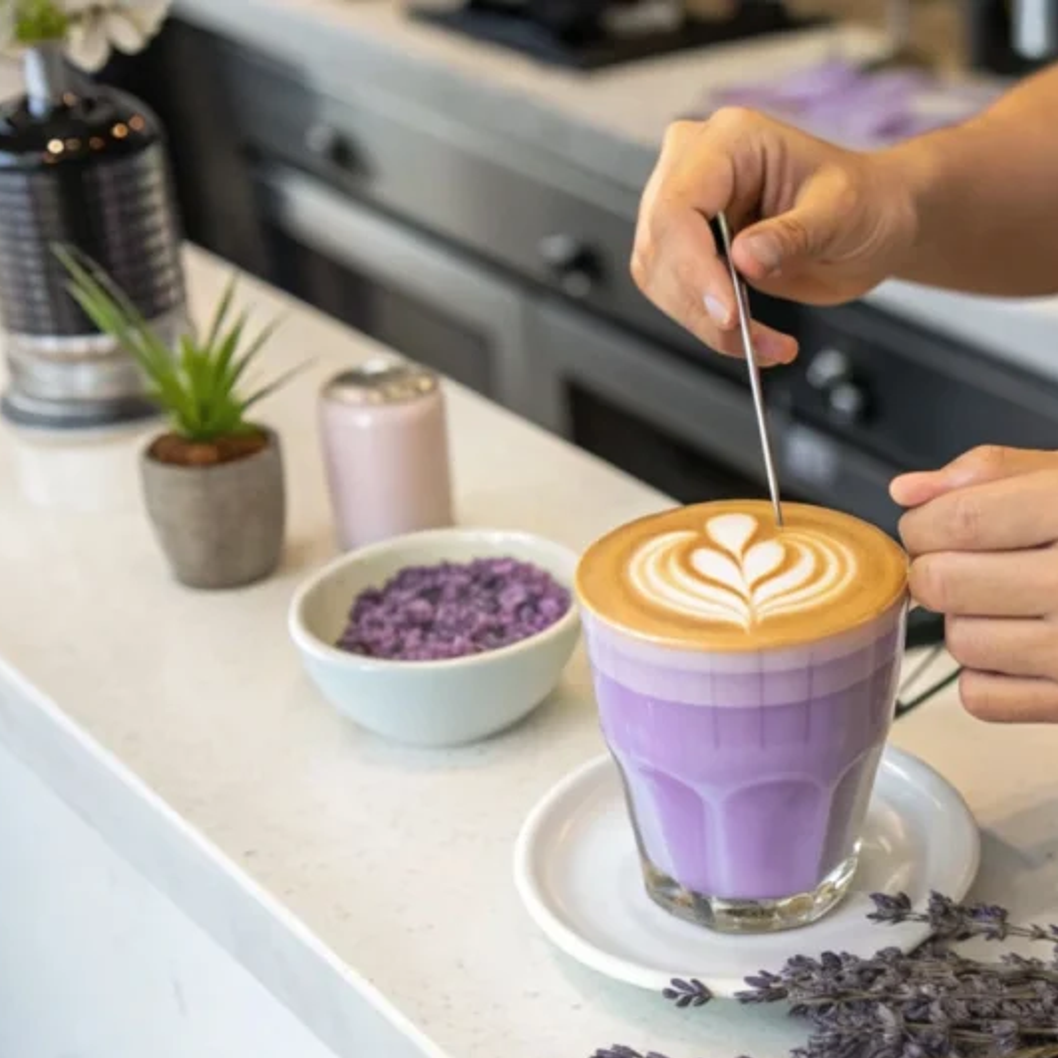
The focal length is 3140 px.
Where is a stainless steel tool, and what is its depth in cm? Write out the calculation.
Location: (750, 366)
Edge pixels: (720, 213), (782, 526)
Span in pixels = √((782 - 720)² + (526 - 213)²) = 319 px
True span ≈ 10.1 cm
Depth = focal length · true span / span in pixels = 3140 · 10.1 / 319 = 99.4 cm
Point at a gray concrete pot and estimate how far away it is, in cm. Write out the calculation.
Location: (219, 516)
Edge pixels: (154, 528), (283, 504)
Span in pixels = √((283 - 154)² + (528 - 504)²) = 131 px
True span ≈ 5.2 cm
Depth = focal length · true span / span in pixels = 3140 · 5.2 / 131 = 124.6 cm
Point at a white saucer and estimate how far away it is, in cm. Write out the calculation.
Location: (665, 945)
Edge pixels: (522, 895), (973, 860)
Span in pixels = √((973 - 522)² + (895 - 860)²) = 452 px
True span ≈ 14.9 cm
Depth = focal length · true span / span in pixels = 3140 · 14.9 / 452 = 103.5 cm
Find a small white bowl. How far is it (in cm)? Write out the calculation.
Location: (432, 681)
Edge pixels: (293, 643), (575, 647)
Span in pixels = √((575 - 293)² + (647 - 643)²) = 282 px
True span ≈ 10.0 cm
Depth = focal length · true span / span in pixels = 3140 · 10.0 / 282 = 111.3 cm
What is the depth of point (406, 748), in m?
1.13
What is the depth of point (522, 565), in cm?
118.8
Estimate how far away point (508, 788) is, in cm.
110.9
